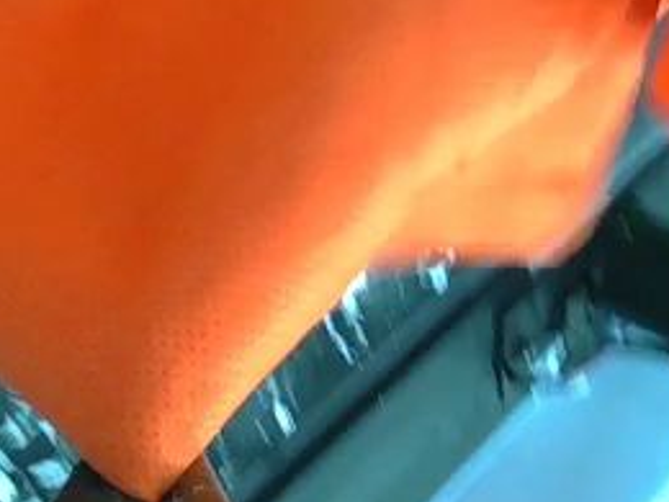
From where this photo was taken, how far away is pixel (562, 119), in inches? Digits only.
6.8

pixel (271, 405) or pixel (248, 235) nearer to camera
pixel (248, 235)

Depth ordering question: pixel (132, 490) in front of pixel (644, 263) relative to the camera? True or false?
True

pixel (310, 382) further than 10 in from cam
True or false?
True

